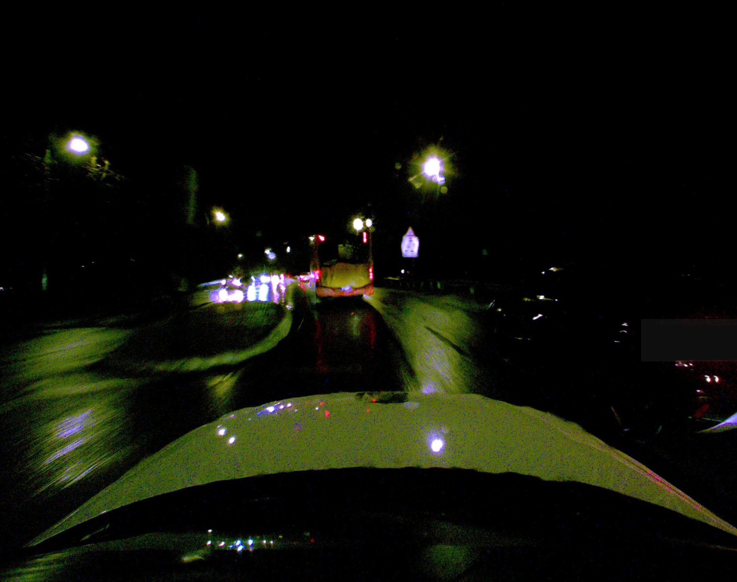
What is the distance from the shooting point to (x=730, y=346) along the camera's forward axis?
2.14 metres

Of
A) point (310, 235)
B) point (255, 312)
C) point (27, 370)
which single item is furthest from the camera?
point (310, 235)

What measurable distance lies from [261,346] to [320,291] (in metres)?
7.14

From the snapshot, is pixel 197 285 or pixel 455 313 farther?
pixel 455 313

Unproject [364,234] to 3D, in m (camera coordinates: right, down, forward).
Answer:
(-0.16, -2.35, 13.52)

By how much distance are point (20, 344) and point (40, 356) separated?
6.40ft

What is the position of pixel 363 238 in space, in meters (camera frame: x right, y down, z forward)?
(-0.21, -2.20, 13.62)

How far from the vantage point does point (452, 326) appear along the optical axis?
26.9ft

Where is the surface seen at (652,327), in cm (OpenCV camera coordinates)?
(222, 28, 251)

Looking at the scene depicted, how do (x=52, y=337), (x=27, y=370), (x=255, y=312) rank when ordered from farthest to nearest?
(x=255, y=312) → (x=52, y=337) → (x=27, y=370)

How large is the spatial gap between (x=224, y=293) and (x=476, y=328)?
5.70 m

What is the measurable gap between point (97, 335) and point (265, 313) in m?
4.06

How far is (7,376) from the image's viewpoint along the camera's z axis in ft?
16.9

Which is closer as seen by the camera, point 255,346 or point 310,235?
point 255,346

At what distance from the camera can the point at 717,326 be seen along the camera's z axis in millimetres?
2178

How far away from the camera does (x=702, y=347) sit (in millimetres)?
2254

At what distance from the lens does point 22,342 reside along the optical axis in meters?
7.62

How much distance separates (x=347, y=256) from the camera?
530 inches

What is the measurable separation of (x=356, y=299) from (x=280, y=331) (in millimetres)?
6009

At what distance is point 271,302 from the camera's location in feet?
46.9

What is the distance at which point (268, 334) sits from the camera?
715 centimetres

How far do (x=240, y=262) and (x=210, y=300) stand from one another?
35.2 inches
